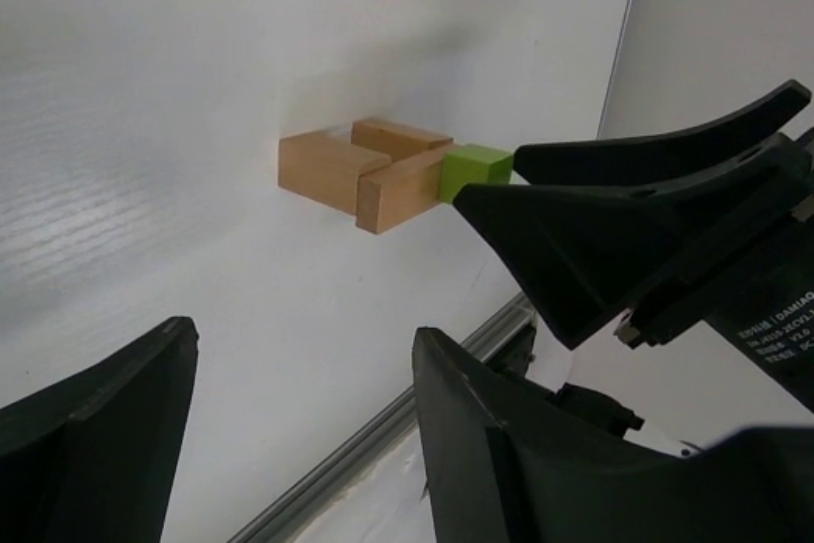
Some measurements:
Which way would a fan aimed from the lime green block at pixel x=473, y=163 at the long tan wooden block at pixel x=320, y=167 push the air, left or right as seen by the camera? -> left
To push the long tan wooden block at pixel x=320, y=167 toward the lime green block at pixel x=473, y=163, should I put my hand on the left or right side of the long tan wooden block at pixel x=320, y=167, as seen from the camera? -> left
